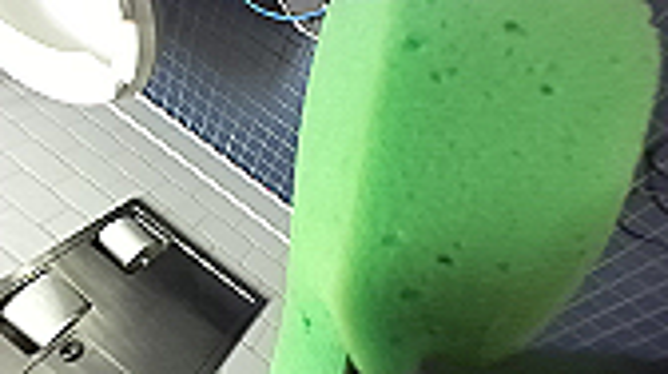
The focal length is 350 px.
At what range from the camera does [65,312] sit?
708mm

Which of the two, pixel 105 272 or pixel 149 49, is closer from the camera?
pixel 149 49

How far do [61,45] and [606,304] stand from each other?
121.6 cm

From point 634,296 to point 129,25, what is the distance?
3.473ft

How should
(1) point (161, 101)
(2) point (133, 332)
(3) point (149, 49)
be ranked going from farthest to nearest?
(1) point (161, 101)
(2) point (133, 332)
(3) point (149, 49)

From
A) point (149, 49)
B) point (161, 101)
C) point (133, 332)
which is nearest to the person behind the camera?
point (149, 49)

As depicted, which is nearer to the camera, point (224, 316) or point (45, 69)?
point (45, 69)

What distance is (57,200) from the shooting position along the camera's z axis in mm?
882

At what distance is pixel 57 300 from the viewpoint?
714mm

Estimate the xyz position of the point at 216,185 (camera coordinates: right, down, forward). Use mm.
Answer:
(-333, -16, 1072)

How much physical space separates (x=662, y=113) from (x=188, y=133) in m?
1.163

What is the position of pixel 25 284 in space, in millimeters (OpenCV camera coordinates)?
(-647, 205, 746)

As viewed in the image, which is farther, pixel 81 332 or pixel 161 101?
pixel 161 101

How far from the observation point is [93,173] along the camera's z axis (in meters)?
0.960

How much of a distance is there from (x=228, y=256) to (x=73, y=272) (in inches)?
13.75

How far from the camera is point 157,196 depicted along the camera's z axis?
0.983 metres

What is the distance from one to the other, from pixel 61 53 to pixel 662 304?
1.247 meters

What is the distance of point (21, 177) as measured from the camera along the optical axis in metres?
0.885

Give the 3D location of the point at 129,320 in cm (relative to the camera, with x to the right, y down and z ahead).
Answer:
(-43.5, 29.0, 76.9)

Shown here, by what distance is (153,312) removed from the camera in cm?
79.6

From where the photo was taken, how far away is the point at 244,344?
0.821 metres

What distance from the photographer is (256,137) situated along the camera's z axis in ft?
3.432

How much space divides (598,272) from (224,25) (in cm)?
105.7
